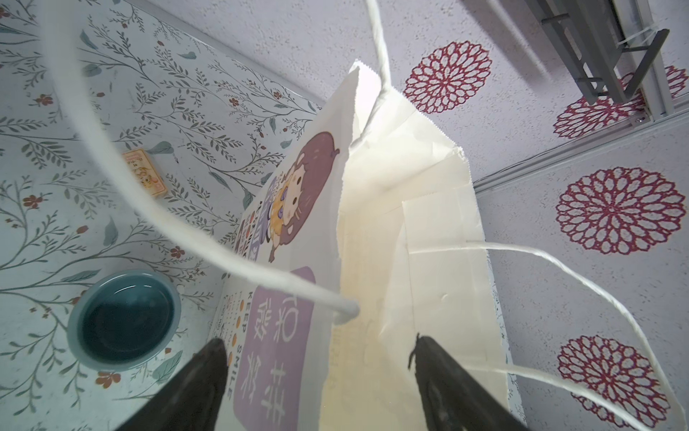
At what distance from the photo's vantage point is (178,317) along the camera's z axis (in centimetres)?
22.5

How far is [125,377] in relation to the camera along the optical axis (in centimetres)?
24.3

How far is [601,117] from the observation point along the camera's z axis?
599 millimetres

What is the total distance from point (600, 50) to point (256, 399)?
1.715 ft

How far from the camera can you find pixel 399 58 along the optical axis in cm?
47.7

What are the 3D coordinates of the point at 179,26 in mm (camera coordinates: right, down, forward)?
(-234, -286, 391)

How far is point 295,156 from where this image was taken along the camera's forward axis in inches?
7.13

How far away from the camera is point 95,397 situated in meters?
0.229

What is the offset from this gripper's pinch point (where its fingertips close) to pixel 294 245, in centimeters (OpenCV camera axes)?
(-1.5, -3.5, 3.3)

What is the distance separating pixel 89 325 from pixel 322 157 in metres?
0.261

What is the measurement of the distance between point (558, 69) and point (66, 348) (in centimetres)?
86.5

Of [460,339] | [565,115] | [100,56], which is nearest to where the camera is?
[460,339]

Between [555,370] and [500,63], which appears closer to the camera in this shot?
[500,63]

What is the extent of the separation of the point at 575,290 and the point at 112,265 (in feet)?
3.185

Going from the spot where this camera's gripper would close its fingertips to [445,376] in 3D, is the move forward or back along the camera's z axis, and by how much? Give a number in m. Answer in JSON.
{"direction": "back", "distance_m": 0.026}

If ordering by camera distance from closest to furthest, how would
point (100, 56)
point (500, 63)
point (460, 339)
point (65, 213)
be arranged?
point (460, 339)
point (65, 213)
point (100, 56)
point (500, 63)

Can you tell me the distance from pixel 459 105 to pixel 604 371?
26.63 inches

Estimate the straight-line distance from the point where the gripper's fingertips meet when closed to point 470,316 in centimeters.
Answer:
12.3

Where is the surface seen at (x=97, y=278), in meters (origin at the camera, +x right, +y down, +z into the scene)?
(-0.238, 0.064, 0.253)

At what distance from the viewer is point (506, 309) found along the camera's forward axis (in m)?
0.743

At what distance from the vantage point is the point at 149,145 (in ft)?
1.037

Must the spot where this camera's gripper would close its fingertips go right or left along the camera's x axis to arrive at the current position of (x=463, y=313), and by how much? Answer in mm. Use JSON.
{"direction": "right", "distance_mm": 98}

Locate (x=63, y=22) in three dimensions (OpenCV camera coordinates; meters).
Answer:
(-0.328, -0.226, 0.300)

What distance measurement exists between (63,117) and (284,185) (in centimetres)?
30.0

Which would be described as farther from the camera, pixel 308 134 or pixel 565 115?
pixel 565 115

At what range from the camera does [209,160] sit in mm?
354
